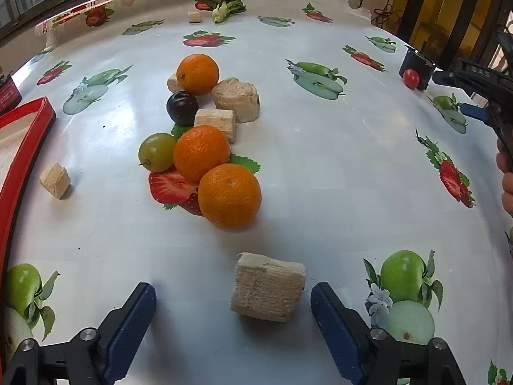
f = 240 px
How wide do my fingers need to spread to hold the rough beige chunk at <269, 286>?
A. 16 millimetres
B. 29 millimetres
B
